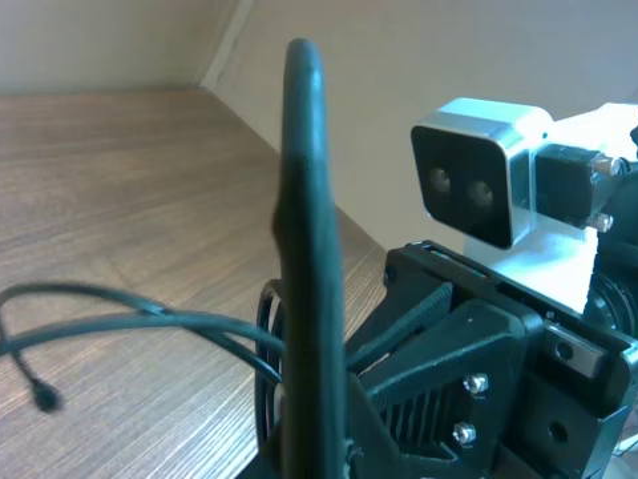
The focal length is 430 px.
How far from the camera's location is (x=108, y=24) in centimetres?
66.9

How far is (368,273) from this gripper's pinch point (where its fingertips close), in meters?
0.704

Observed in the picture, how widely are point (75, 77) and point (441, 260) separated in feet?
2.386

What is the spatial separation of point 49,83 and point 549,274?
751mm

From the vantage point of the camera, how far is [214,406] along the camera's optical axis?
0.459 metres

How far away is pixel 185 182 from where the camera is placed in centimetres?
69.1

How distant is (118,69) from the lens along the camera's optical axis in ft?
2.442

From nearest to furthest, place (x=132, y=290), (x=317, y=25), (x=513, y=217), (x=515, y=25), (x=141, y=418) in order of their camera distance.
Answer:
(x=513, y=217) < (x=141, y=418) < (x=132, y=290) < (x=515, y=25) < (x=317, y=25)

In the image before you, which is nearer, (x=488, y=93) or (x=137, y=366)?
(x=137, y=366)

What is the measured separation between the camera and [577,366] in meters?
0.131

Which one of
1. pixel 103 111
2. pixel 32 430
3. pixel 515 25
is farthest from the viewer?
pixel 103 111

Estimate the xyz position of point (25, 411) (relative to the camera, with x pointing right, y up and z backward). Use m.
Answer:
(-0.247, -0.145, -0.369)

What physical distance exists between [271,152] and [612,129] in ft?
2.637

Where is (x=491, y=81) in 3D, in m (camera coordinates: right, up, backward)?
(0.285, 0.260, -0.698)

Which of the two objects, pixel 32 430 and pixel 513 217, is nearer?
pixel 513 217

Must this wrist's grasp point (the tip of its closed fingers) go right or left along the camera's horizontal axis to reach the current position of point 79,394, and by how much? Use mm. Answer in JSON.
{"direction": "left", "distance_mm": 222}

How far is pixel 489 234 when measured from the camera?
143 millimetres

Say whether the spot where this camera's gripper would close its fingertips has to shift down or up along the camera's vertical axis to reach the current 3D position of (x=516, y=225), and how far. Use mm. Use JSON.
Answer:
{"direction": "up", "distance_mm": 38}

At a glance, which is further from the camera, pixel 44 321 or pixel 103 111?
pixel 103 111

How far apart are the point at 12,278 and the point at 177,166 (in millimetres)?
319

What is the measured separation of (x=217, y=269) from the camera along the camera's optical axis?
59.8cm

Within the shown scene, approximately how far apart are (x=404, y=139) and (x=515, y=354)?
2.321 feet

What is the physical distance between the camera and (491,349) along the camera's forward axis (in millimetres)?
130

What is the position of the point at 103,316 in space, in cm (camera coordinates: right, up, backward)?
(-22.0, -7.8, -44.6)

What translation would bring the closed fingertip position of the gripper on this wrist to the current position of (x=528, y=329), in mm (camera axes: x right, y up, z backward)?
(64, 5, -38)

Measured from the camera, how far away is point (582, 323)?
0.133 m
